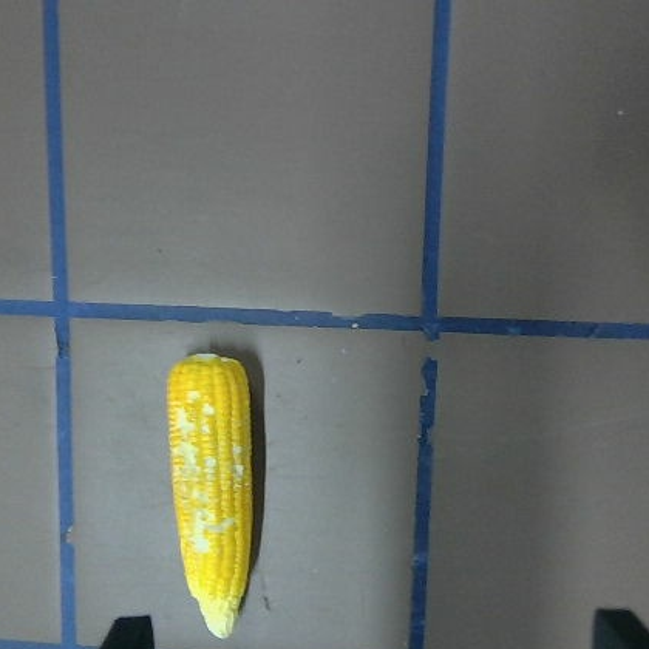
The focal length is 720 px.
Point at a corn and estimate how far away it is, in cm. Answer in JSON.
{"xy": [206, 385], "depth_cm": 44.2}
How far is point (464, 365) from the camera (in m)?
0.46
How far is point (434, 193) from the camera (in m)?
0.45
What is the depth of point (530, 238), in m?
0.45
